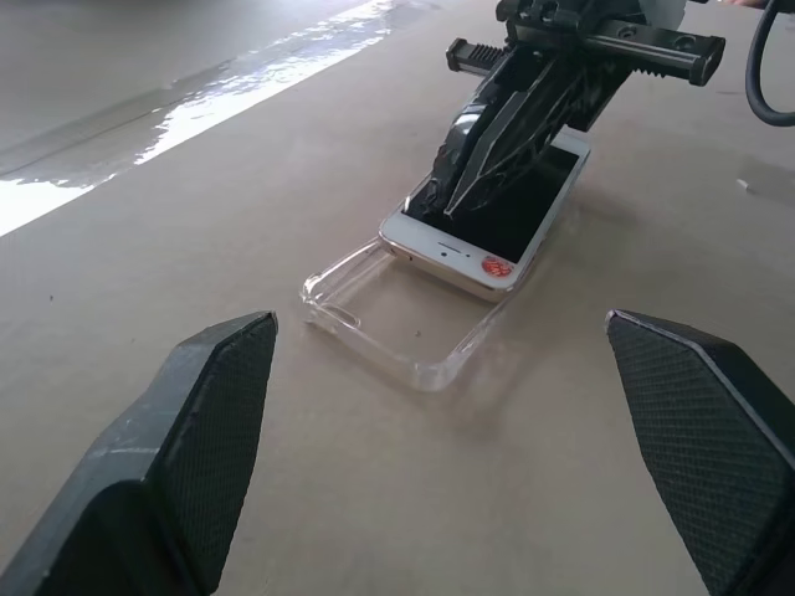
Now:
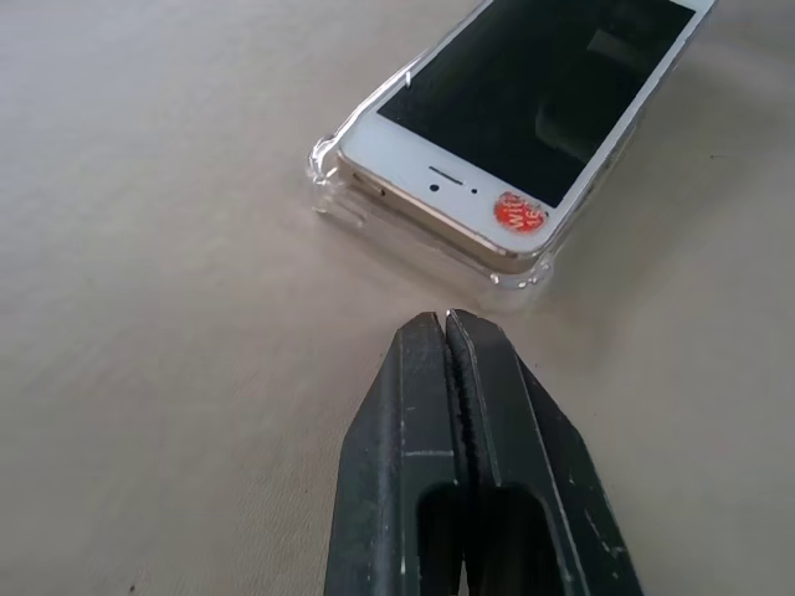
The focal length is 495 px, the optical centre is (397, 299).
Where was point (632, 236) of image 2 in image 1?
[510, 352]
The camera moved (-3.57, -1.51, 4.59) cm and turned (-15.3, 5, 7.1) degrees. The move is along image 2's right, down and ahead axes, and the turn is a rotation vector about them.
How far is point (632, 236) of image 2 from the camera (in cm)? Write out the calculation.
Match in image 1: (510, 352)
Lens distortion: small
Corrected for the turn = (510, 352) rotated by (15.3, -5, -7.1) degrees = (464, 208)
Shift in x = 464 − 632 = -168 px
Pixels from centre = 464 − 397 = 67 px
Depth = (focal length × move right − pixels from centre × move ahead) ÷ shift = (495 × (-3.57) − 67 × 4.59) ÷ (-168) = (-1767.15 − 307.53) ÷ (-168) = -2074.68 ÷ (-168) = 12.3 cm
